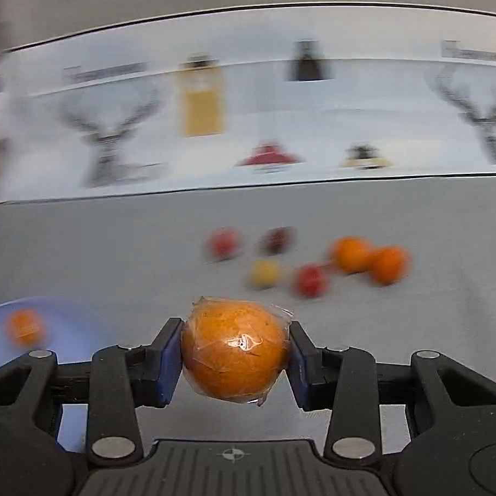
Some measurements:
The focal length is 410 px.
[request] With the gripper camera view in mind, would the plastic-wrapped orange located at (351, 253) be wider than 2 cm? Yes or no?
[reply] Yes
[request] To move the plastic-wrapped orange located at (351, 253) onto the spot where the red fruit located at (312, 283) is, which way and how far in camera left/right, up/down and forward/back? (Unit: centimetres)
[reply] Left by 4.4 cm, down by 2.6 cm and back by 2.2 cm
